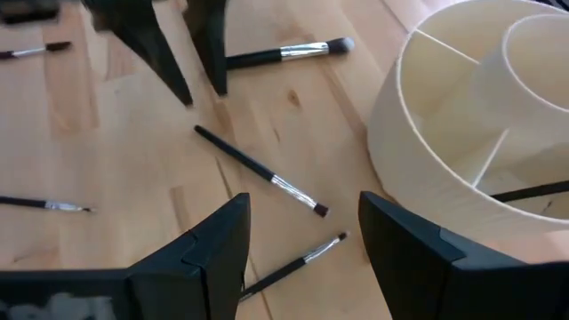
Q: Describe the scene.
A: Several thin brushes with dark handles and silvery ferrules lie scattered on a light wooden surface. A cream-coloured round container with inner dividers stands at the right, with a dark stick-like item inside it. Black gripper fingers show at the bottom edge, and another dark, blurry pair of pointed tips reaches in from the top left.
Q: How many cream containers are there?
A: One
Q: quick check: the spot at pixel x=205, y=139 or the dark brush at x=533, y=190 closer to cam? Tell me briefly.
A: The dark brush at x=533, y=190, I think.
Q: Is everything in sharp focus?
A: No, some parts are blurry
